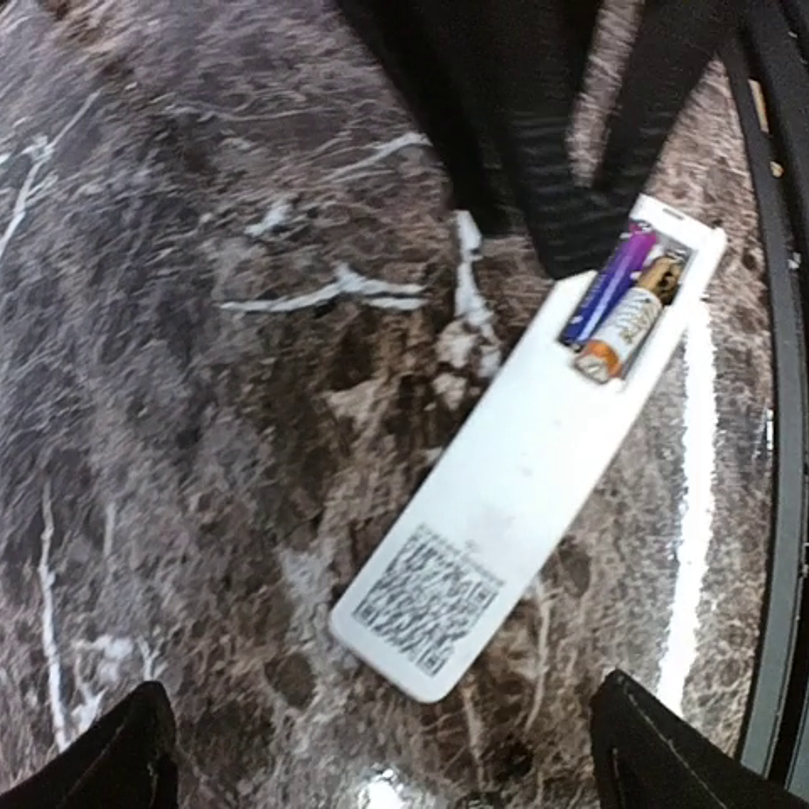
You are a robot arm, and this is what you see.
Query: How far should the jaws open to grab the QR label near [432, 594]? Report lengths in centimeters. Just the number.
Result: 2.5
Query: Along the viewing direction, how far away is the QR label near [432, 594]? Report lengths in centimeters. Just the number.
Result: 13.1
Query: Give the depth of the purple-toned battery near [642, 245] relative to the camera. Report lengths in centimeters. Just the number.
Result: 14.3
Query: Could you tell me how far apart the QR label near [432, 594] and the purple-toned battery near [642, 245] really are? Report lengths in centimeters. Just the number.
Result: 10.8
